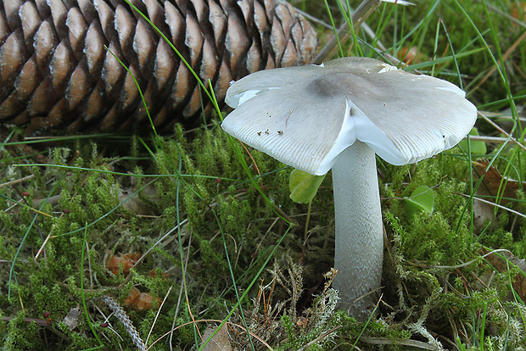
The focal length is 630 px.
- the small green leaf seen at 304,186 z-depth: 149 mm.
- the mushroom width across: 50 mm.
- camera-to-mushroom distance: 124 mm.
